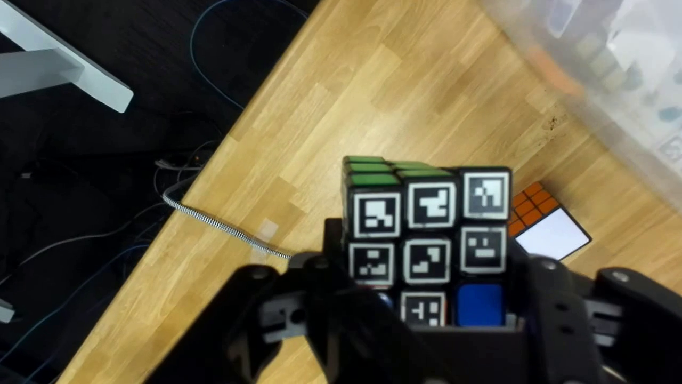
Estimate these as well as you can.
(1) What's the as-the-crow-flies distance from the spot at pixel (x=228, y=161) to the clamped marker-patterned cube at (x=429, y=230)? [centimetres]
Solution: Straight line: 33.3 cm.
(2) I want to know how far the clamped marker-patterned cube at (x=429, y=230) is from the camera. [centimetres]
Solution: 13.5 cm from the camera.
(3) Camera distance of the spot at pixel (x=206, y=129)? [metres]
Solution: Roughly 1.140 m from the viewpoint.
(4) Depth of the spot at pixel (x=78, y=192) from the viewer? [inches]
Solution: Roughly 47.8 in.
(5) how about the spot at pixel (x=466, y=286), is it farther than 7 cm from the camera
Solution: yes
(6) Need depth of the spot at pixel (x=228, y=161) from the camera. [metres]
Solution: 0.426 m, roughly.
